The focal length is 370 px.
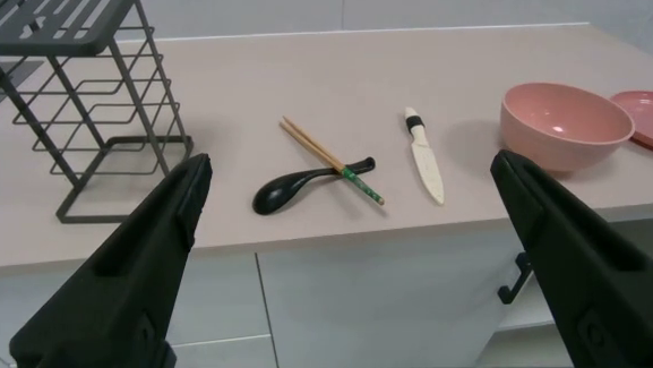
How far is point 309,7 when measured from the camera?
810mm

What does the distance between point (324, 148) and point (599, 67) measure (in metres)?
0.635

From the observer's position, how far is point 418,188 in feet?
1.461

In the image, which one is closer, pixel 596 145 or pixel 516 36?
pixel 596 145

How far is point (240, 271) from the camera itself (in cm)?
42.6

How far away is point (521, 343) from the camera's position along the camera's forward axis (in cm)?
92.7

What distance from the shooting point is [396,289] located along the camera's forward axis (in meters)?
0.502

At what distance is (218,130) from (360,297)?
309mm

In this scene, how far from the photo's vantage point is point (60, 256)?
0.374 metres

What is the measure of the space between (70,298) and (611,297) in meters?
0.109

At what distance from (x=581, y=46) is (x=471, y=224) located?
66.6 centimetres

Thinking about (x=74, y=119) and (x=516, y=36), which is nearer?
(x=74, y=119)

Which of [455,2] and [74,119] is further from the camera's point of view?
[455,2]

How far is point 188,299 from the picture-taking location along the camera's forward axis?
1.495 feet

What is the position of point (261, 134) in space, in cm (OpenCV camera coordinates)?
(-9.2, -7.1, 53.2)

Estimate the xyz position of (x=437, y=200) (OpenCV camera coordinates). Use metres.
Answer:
(0.127, 0.020, 0.423)

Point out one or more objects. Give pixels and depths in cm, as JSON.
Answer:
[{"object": "spoon", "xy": [295, 188], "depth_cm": 41.7}]

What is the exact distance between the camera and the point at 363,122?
1.819 ft
